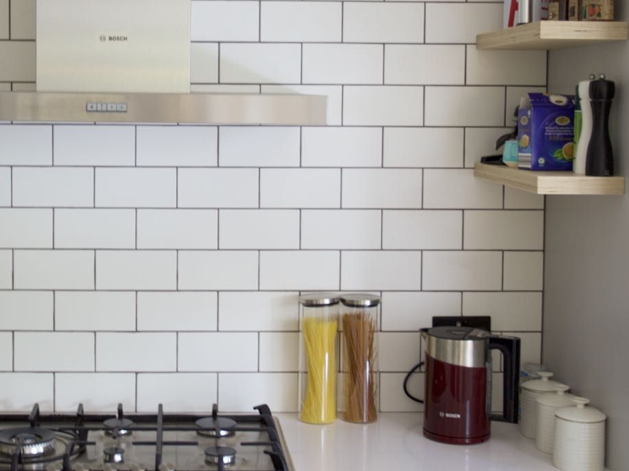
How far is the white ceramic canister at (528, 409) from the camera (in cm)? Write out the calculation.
Edges: (555, 379), (520, 432)
Physical size ≈ 15.0 cm
Apparent size = √((555 − 520)² + (432 − 379)²) = 64 px
Focal length ≈ 990 px
Depth = focal length × physical size ÷ apparent size = 990 × 15.0 ÷ 64 = 232.0 cm
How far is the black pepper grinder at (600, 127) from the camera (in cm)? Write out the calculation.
Edges: (600, 77), (599, 176)
Physical size ≈ 20.8 cm
Apparent size = √((600 − 599)² + (176 − 77)²) = 99 px
Depth = focal length × physical size ÷ apparent size = 990 × 20.8 ÷ 99 = 208.0 cm
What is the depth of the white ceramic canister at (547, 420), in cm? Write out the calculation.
Edges: (578, 396), (538, 450)
Physical size ≈ 15.2 cm
Apparent size = √((578 − 538)² + (450 − 396)²) = 67 px
Depth = focal length × physical size ÷ apparent size = 990 × 15.2 ÷ 67 = 224.6 cm
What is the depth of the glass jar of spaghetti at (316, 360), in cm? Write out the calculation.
Edges: (319, 294), (319, 425)
Physical size ≈ 32.1 cm
Apparent size = 425 − 294 = 131 px
Depth = focal length × physical size ÷ apparent size = 990 × 32.1 ÷ 131 = 242.6 cm
